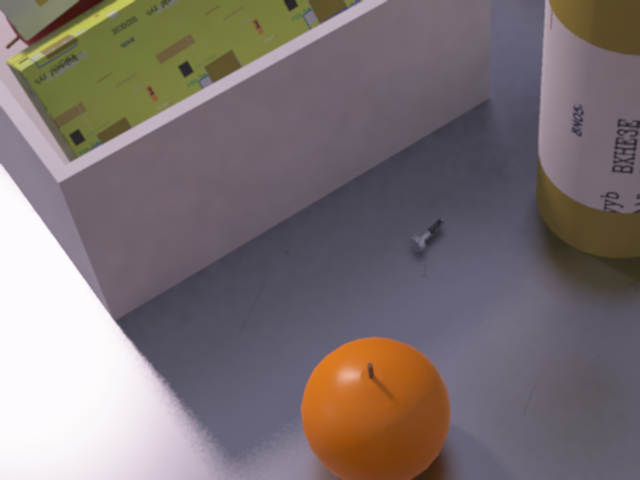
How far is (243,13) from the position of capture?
2.342 ft

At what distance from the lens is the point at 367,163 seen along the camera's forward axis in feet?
2.539

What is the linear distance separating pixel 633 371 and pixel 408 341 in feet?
0.381

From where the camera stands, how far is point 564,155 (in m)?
0.682

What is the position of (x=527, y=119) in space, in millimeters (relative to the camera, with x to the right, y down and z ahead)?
(122, -71, 790)

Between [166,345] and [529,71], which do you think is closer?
[166,345]

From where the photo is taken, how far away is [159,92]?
707 millimetres

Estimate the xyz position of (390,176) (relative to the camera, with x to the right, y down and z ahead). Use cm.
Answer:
(4.1, -3.7, 77.4)

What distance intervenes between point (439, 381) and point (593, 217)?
136 millimetres

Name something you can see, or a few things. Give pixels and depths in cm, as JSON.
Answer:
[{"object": "box", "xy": [149, 59], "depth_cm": 70.2}]

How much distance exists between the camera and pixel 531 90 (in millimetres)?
803

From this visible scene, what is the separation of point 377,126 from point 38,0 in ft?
0.649

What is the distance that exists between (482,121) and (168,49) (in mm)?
199

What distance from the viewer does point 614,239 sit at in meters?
0.712

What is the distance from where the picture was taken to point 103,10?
721 millimetres

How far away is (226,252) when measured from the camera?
751 millimetres

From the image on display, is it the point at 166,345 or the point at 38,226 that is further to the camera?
the point at 38,226

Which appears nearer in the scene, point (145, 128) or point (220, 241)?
point (145, 128)
